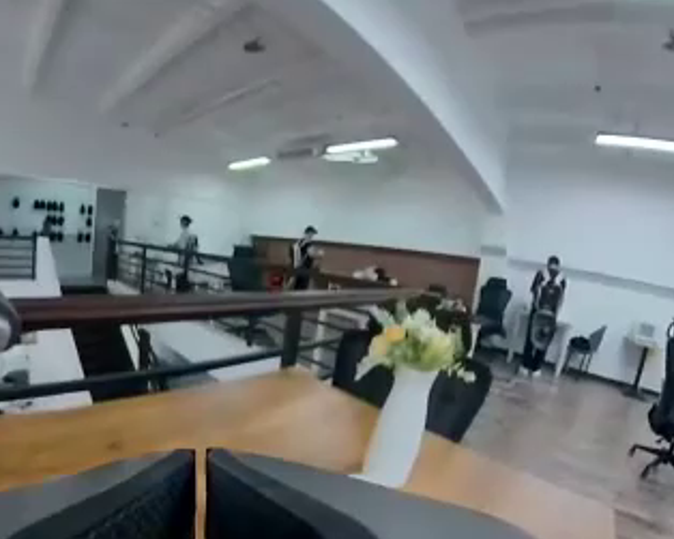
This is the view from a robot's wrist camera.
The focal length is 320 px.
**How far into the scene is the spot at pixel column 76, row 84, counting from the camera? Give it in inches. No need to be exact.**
approx. 143 in

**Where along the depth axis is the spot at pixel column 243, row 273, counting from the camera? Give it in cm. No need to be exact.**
approx. 367 cm

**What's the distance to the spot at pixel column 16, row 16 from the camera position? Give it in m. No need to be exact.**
approx. 1.91 m

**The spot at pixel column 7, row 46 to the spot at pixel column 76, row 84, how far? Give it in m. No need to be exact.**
approx. 1.32 m

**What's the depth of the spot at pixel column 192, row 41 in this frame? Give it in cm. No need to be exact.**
approx. 315 cm

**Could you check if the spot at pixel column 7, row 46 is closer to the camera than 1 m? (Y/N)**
N

